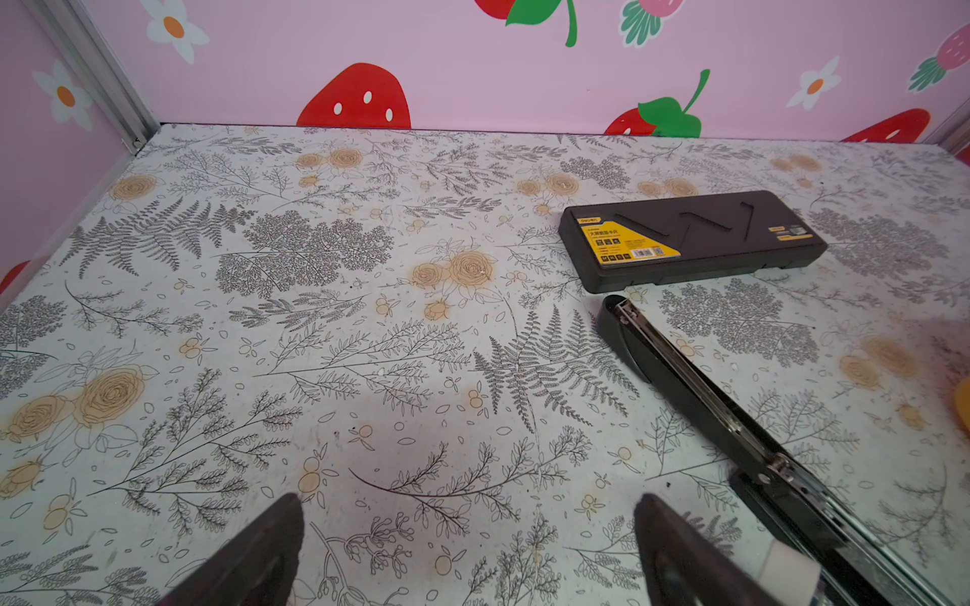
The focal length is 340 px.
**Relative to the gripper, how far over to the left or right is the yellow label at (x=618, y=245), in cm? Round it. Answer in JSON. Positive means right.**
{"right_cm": 14}

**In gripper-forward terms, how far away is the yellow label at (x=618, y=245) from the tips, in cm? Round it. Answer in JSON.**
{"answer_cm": 24}

